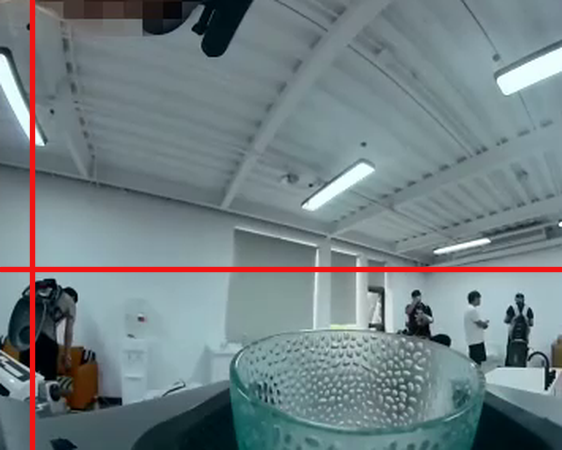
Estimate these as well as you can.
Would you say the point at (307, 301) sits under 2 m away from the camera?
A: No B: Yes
A: No
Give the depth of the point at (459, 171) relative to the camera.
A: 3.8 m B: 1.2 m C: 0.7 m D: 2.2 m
D: 2.2 m
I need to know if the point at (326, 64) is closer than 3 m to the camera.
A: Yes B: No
A: Yes
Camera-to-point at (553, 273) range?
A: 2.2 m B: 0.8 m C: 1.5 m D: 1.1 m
A: 2.2 m
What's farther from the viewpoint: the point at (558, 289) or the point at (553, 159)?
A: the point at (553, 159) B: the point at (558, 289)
B: the point at (558, 289)
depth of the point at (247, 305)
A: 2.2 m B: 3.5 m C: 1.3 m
B: 3.5 m
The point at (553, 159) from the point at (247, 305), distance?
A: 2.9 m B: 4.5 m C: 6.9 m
B: 4.5 m
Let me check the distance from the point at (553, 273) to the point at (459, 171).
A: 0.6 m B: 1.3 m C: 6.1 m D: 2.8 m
D: 2.8 m
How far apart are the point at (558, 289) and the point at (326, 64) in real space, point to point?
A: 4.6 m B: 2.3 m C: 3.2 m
A: 4.6 m
